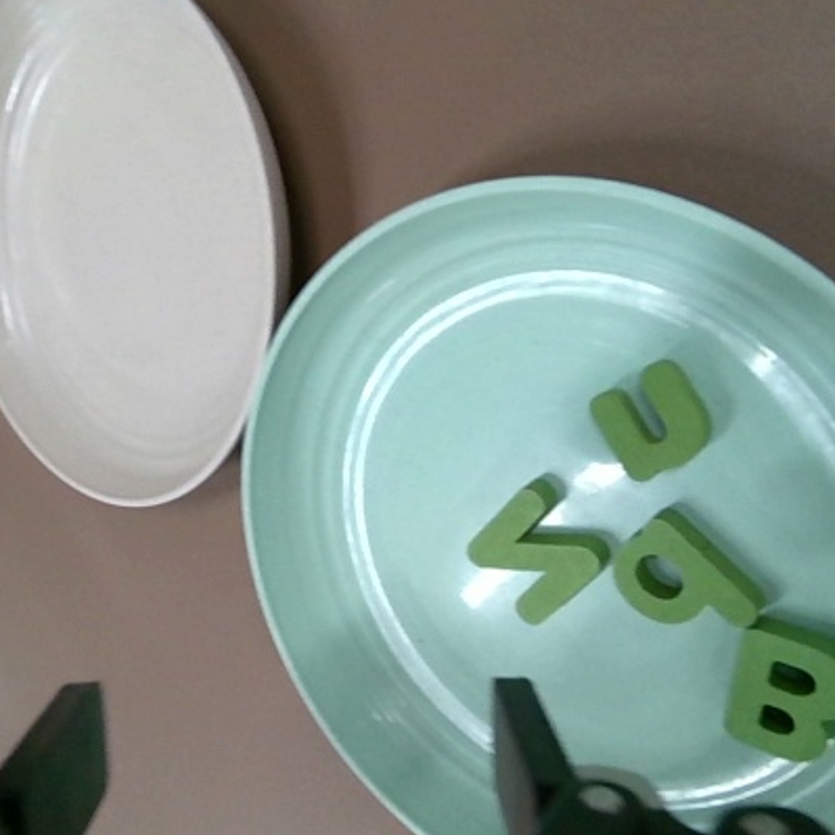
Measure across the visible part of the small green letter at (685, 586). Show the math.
Real size ≈ 2.4 cm
Opposite edges: (655, 619), (720, 551)
Apparent size = √((720 - 655)² + (619 - 551)²) = 94 px
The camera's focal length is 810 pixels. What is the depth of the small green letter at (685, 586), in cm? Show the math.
Depth = focal length × real size / apparent size = 810 × 2.4 / 94 = 20.7 cm
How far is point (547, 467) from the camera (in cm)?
22.0
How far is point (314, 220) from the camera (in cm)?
25.8
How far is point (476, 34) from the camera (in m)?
0.212
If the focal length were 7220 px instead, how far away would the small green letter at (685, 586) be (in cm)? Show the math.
Depth = focal length × real size / apparent size = 7220 × 2.4 / 94 = 184.3 cm
